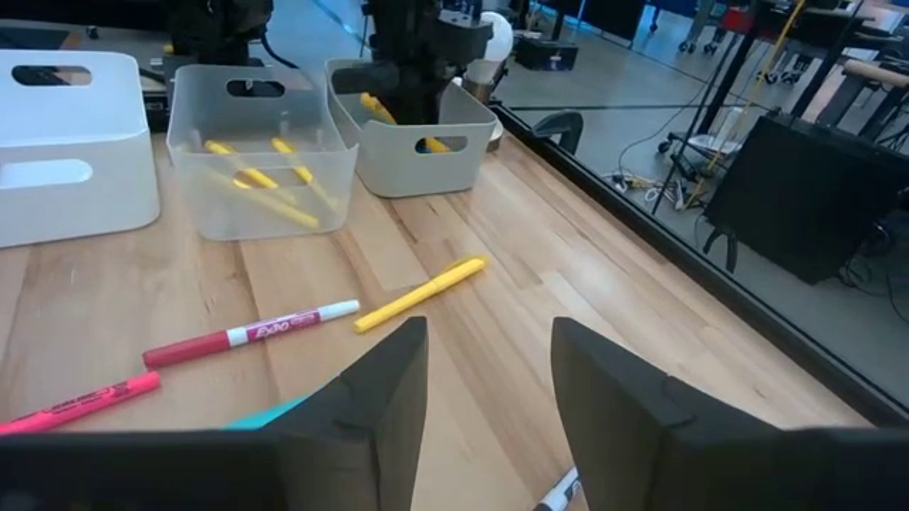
Question: To hide the slim yellow marker at (310, 182), which half of the photo should you cover, the left or right?
Answer: left

Question: To shove the slim yellow marker at (310, 182) toward the middle of the image, which side of it do you press on, right or left?
Answer: left

Question: With respect to the thicker yellow marker at (270, 203), does a leftward slide of the gripper in the camera image move it toward it or away from it?
Answer: toward it

